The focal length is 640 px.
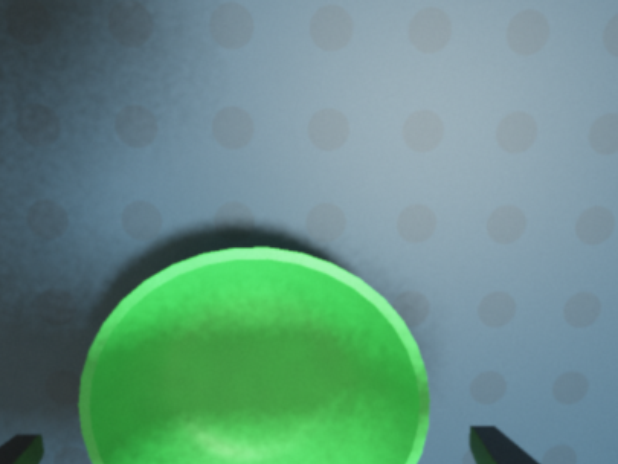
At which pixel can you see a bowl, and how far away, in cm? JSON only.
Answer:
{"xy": [254, 403], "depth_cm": 20.7}

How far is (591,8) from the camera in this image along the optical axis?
186 millimetres

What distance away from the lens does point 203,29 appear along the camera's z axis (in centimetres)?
18.3

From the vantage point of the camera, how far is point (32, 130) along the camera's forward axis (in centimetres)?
18.8

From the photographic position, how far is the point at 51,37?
18.2 centimetres

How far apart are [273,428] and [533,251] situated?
0.102 metres

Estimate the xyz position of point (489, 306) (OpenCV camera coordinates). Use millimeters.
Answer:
(59, 24, 207)

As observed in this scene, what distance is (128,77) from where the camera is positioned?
185 mm

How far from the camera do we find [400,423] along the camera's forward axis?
7.54 inches

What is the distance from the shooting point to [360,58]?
18.7 centimetres

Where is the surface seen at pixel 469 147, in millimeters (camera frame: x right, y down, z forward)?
(48, -25, 194)

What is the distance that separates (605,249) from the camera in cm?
20.3
